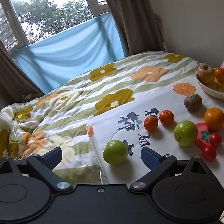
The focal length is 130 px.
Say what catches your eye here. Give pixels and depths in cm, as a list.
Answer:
- small green apple (115, 151): 24.6 cm

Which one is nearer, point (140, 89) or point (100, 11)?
point (140, 89)

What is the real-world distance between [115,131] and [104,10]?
5.231ft

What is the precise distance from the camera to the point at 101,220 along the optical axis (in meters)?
0.038

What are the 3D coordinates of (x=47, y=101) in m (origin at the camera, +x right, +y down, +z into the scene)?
(-0.569, -0.103, 1.035)

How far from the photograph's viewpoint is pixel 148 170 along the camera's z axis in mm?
234

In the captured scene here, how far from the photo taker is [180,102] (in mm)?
354

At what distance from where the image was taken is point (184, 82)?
0.423 metres

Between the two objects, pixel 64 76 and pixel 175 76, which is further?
pixel 64 76

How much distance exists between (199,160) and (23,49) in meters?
1.749

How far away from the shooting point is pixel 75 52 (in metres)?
1.412

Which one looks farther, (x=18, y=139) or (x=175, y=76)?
(x=175, y=76)

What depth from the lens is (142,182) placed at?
0.208ft

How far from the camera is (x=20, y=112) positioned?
1.002 meters

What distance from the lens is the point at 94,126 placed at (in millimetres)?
382

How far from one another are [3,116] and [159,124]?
950 mm

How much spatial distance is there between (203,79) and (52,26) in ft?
5.195

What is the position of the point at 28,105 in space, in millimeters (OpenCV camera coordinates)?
(-828, -72, 1083)
